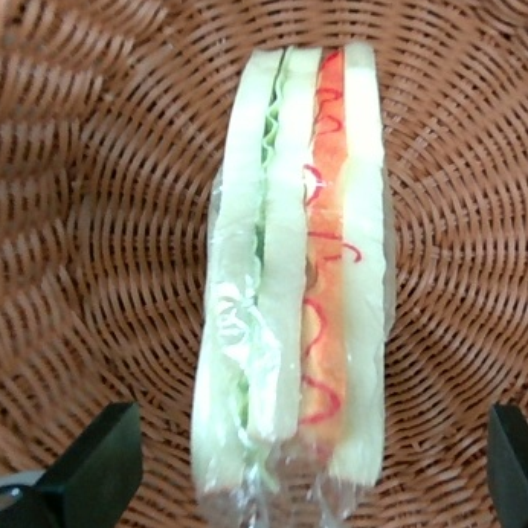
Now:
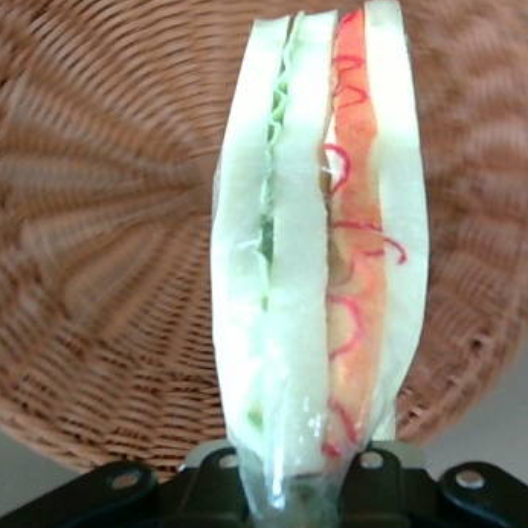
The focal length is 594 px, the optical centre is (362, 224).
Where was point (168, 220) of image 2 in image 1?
hidden
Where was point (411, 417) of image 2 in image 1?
out of view
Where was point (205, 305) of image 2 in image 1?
hidden
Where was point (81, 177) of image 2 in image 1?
[175, 176]
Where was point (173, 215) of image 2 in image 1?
hidden
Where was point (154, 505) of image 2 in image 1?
on the gripper
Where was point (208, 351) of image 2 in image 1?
hidden
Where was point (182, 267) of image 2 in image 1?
hidden
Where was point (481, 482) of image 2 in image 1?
on the gripper
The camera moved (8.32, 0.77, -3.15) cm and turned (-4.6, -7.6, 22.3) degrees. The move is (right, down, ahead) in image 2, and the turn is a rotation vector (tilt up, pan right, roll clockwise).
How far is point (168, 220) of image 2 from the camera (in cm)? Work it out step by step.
In image 1: hidden, so can't triangulate
Depth ≈ 28.9 cm
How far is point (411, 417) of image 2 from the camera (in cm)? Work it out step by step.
In image 1: out of view, so can't triangulate
Depth ≈ 27.3 cm
